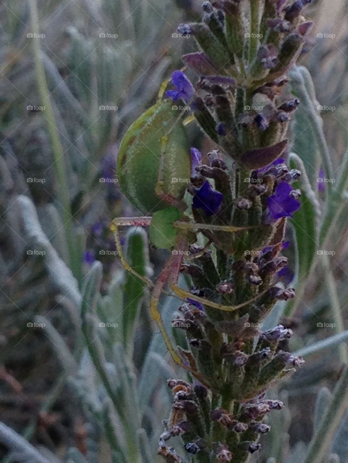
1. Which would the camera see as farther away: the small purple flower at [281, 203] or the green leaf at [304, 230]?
the green leaf
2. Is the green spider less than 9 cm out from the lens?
no
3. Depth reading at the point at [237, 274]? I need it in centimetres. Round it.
about 11 cm
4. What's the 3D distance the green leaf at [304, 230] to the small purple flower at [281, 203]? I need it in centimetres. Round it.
about 3 cm
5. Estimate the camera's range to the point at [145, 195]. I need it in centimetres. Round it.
about 12 cm
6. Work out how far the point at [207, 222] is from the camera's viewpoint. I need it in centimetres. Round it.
about 11 cm
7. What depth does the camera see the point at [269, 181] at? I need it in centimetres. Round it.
about 11 cm
